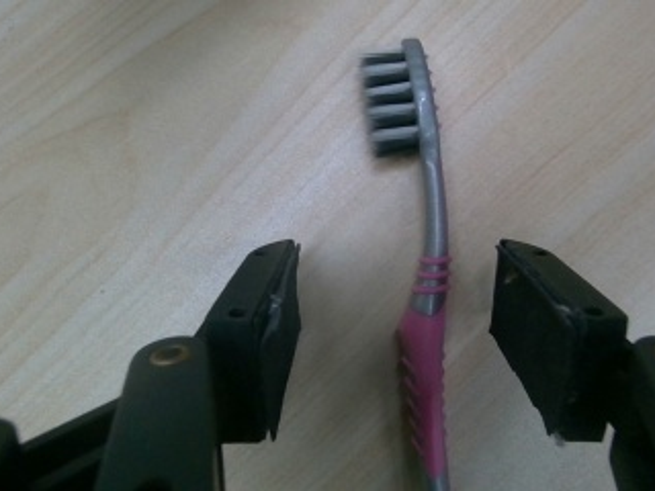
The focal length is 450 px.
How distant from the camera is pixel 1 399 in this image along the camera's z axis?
4.75 inches

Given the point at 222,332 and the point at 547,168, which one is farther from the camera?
the point at 547,168

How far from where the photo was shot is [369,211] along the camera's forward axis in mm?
120

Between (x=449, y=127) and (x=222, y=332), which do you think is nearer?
(x=222, y=332)

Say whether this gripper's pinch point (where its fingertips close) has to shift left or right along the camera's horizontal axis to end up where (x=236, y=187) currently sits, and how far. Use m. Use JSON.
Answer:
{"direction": "left", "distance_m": 0.041}

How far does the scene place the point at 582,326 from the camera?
0.213 ft

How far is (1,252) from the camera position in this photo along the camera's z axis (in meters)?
0.123

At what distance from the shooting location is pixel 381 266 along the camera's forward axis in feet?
0.390

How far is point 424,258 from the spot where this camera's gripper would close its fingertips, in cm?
1.0

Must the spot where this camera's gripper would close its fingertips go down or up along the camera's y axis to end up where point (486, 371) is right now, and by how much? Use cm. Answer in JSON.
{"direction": "down", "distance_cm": 2.6}

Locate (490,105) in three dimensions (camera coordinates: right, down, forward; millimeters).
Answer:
(45, -39, 121)

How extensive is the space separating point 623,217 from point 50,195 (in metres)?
0.157

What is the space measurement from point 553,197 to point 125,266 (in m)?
0.118

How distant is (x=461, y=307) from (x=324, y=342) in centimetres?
3.8

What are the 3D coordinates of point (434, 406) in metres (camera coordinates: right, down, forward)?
(0.027, 0.040, 0.109)

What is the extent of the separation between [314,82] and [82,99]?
64 millimetres

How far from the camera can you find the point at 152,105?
0.124 m

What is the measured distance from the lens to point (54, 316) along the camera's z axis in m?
0.121

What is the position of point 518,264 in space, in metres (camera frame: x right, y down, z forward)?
(0.037, 0.004, 0.083)

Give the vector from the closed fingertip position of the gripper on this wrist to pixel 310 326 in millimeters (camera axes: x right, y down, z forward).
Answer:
(-21, 14, 6)

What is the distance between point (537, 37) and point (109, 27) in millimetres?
120

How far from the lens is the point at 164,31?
126mm

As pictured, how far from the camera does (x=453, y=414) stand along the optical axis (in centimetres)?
11.6

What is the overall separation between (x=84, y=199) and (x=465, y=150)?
0.104m

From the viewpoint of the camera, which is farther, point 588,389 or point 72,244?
point 72,244
